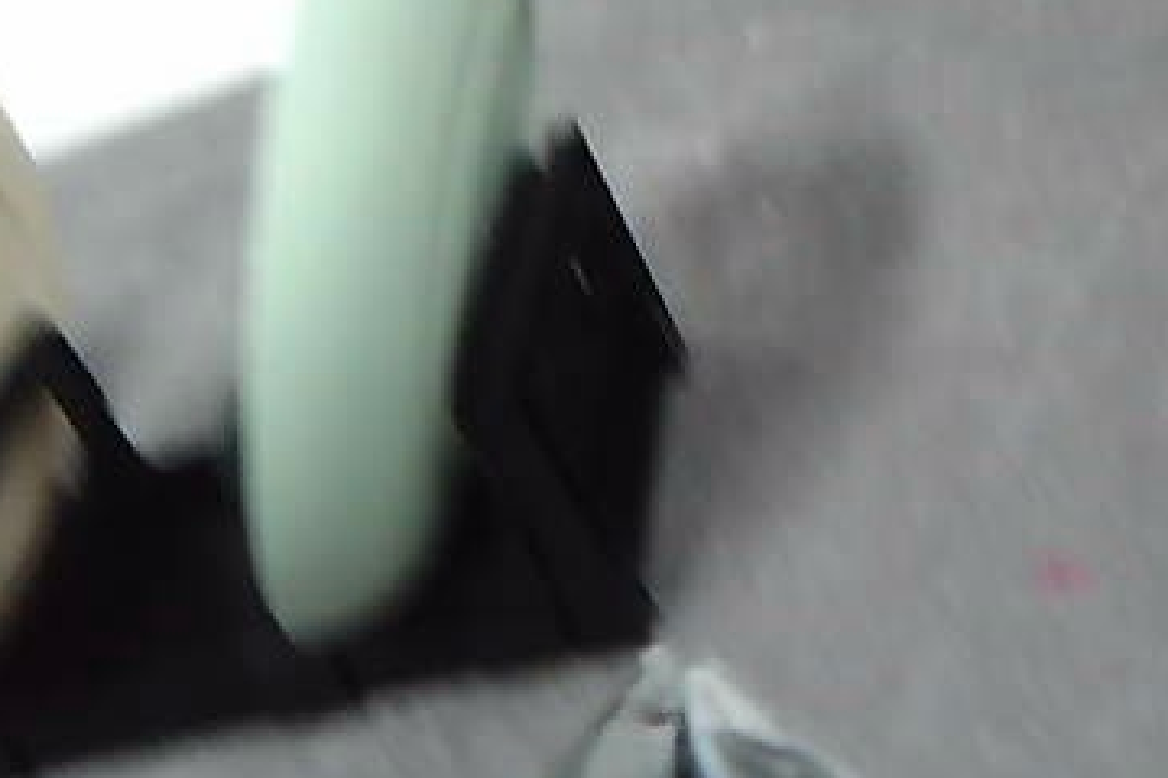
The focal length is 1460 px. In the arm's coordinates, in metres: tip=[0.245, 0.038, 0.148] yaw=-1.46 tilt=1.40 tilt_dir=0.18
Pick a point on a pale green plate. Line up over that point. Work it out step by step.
Pale green plate: at (374, 199)
Going straight down, the gripper lands: below the image
Offset right in the image ≈ -0.053 m
Offset up in the image ≈ 0.136 m
Image right, in the arm's axes = (cos(yaw), sin(yaw)) = (cos(-1.46), sin(-1.46)) = (0.111, -0.994)
Image up, in the arm's axes = (-sin(yaw), cos(yaw)) = (0.994, 0.111)
Move = offset right × image right + offset up × image up = -0.053 × (0.111, -0.994) + 0.136 × (0.994, 0.111) = (0.129, 0.068) m
New position = tip + move = (0.245, 0.038) + (0.129, 0.068) = (0.374, 0.106) m
Distance to move = √(0.129² + 0.068²) = 0.146 m
Lined up before the move (within 0.02 m)? 0.146 ≥ 0.02, so no
